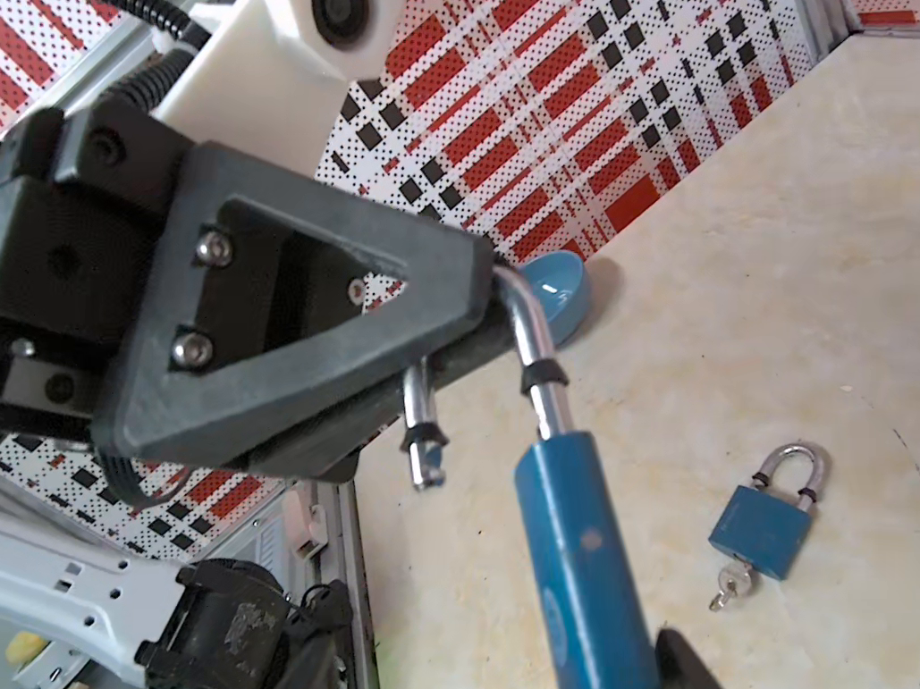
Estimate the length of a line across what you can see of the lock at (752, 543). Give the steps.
Actual span ≈ 11.1 cm
Endpoints: (721, 608), (804, 441)
Span in the image = sqrt((804 - 721)^2 + (608 - 441)^2) = 186 px
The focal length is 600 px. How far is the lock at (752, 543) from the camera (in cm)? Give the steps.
Distance = focal length * actual span / span in the image = 600 * 11.1 / 186 = 35.8 cm
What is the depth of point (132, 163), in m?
0.128
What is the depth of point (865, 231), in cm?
46.5
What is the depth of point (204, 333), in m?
0.125
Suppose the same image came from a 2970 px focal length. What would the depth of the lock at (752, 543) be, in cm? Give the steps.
Distance = focal length * actual span / span in the image = 2970 * 11.1 / 186 = 177.2 cm
